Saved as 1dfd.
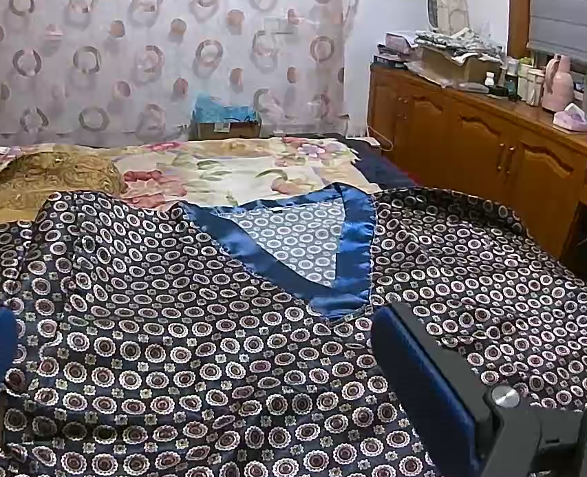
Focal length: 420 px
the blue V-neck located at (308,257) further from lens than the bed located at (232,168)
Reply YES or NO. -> NO
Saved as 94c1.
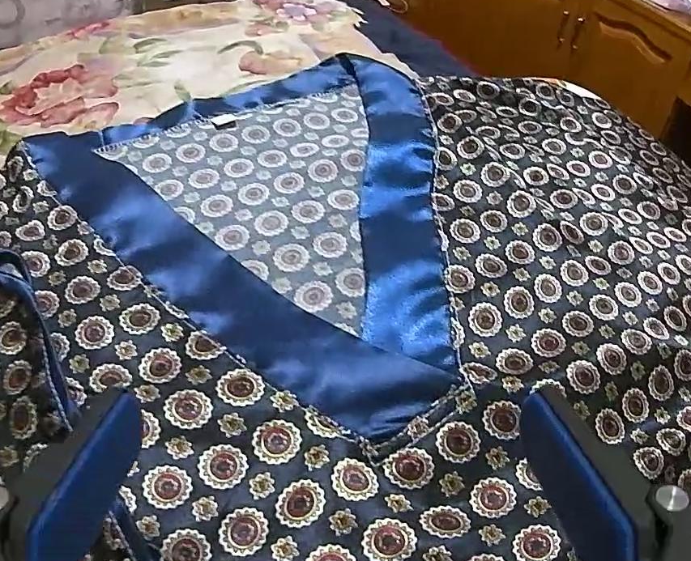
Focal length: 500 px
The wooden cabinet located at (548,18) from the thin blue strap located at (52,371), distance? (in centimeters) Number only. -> 155
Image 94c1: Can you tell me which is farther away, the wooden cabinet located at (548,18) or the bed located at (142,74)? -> wooden cabinet
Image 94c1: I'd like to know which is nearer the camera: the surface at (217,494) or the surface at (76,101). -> surface at (217,494)
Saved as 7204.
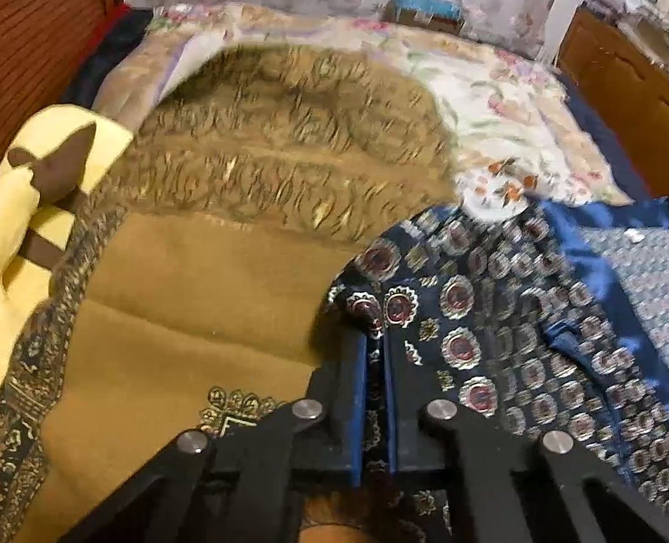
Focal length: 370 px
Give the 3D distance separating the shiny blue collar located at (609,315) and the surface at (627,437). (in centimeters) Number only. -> 8
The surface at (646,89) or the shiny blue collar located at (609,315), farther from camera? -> surface at (646,89)
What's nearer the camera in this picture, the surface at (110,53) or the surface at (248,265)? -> surface at (248,265)
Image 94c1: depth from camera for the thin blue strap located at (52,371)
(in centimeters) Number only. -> 16
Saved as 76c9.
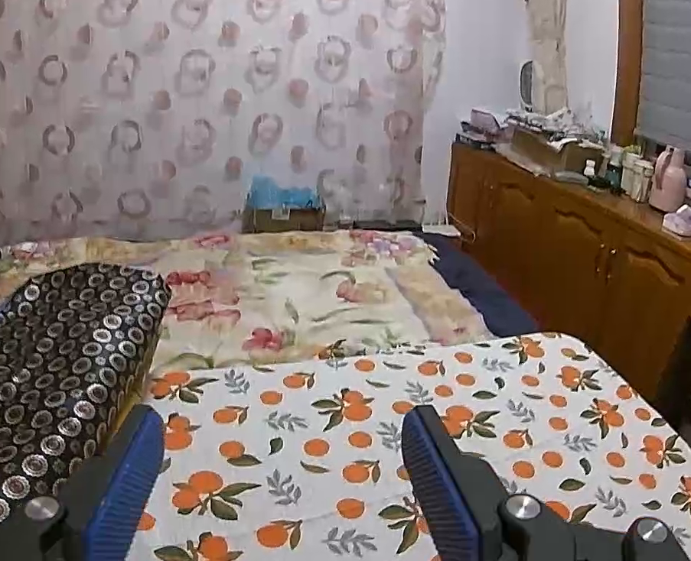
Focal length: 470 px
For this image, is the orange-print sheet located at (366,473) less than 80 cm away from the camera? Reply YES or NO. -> YES
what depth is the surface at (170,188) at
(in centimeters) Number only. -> 200
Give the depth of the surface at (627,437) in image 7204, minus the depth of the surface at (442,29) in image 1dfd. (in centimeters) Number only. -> -186
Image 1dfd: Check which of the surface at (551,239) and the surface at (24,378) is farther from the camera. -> surface at (551,239)
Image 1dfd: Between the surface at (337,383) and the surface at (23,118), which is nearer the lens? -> surface at (337,383)
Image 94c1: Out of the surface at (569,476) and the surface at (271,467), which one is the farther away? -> surface at (271,467)
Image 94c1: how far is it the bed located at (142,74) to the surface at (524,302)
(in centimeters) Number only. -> 94
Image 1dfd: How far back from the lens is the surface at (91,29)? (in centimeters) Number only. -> 174
